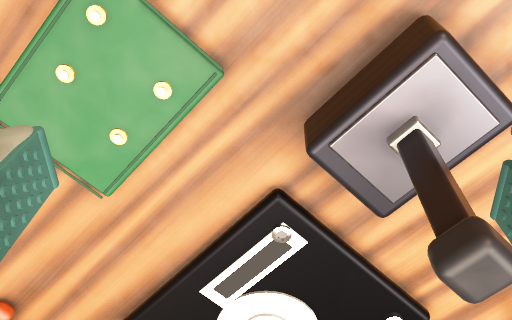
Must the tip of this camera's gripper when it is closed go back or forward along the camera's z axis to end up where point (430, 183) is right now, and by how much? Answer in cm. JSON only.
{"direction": "forward", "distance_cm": 17.6}

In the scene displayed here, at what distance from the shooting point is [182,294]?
0.533m

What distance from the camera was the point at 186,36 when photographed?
15.83 inches

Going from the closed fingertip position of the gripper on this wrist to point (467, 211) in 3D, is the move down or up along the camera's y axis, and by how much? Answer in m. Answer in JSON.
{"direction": "down", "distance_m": 0.031}

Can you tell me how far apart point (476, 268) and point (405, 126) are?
0.149 metres

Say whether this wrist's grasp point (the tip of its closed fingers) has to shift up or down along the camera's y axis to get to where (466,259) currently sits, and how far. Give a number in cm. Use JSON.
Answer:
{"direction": "down", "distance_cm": 5.2}

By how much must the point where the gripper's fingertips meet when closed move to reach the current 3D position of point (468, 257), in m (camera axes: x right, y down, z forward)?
(0.099, 0.050, 0.109)

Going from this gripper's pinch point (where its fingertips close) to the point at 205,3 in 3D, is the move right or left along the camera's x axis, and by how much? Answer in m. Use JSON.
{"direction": "left", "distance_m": 0.046}

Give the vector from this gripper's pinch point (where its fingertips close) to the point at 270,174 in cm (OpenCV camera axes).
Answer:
(0.9, 1.7, 34.3)

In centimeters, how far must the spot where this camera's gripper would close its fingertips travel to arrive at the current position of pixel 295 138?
32.5

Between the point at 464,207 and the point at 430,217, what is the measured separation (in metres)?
0.020

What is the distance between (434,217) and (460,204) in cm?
1.6

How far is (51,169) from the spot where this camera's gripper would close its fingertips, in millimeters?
60

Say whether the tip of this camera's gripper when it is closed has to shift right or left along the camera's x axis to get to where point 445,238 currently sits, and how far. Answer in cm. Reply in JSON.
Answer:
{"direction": "right", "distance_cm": 9.4}

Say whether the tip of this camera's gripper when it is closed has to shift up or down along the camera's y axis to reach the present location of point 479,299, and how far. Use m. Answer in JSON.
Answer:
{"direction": "down", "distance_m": 0.074}

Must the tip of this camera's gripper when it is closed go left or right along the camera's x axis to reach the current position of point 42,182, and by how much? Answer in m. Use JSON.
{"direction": "left", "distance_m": 0.061}

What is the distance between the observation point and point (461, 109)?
0.364m

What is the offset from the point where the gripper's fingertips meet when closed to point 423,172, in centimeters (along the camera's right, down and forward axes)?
(10.5, 1.1, 18.9)

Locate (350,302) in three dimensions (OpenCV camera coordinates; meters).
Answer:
(0.102, 0.154, 0.526)

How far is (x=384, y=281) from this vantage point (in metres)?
0.513
